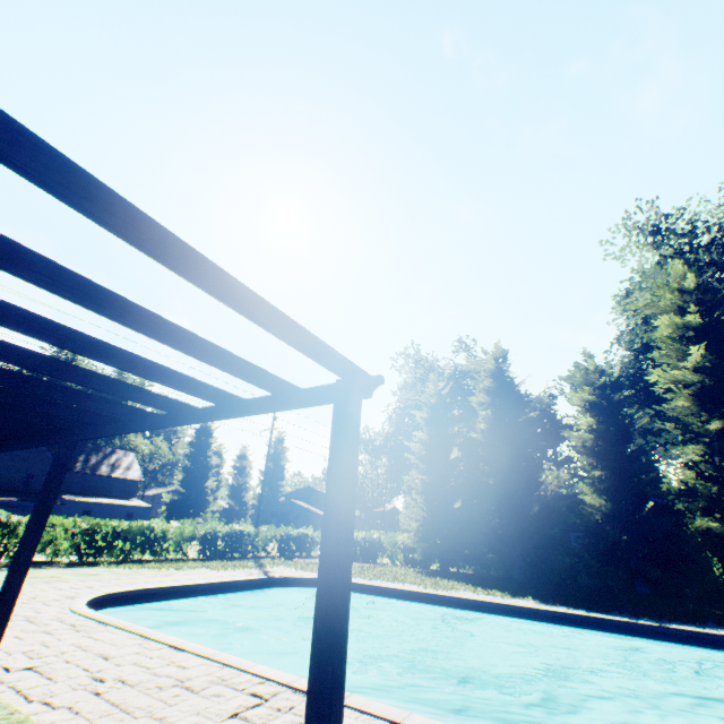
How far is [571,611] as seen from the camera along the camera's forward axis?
37.0 feet

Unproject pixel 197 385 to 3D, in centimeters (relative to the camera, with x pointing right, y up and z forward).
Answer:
(-160, -23, 351)

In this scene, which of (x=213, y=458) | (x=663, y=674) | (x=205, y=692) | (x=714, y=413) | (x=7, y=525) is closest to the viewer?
(x=205, y=692)

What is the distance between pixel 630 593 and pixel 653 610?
5126mm

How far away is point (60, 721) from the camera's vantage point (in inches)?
147

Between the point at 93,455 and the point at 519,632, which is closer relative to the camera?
the point at 519,632

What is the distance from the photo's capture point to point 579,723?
385 inches

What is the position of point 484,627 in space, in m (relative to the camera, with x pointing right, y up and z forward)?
(4.14, -8.95, 12.22)

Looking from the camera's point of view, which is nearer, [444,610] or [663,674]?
[663,674]

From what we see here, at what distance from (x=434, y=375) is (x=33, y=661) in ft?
127

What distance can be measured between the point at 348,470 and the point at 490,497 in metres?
20.9

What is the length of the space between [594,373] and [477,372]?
24.6m

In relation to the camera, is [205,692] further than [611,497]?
No

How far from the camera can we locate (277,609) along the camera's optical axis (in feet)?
48.8

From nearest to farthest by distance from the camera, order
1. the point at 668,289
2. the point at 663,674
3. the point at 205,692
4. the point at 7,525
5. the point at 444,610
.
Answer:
the point at 205,692 → the point at 663,674 → the point at 444,610 → the point at 7,525 → the point at 668,289

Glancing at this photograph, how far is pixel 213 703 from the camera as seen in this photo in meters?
4.30

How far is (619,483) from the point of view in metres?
17.3

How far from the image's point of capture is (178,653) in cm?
584

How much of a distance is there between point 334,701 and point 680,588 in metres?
23.6

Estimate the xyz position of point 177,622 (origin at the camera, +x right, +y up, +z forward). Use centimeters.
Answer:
(-594, -837, 1162)

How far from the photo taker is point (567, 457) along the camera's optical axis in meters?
42.3

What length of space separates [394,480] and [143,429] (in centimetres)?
4530

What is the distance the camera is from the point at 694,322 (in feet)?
59.7
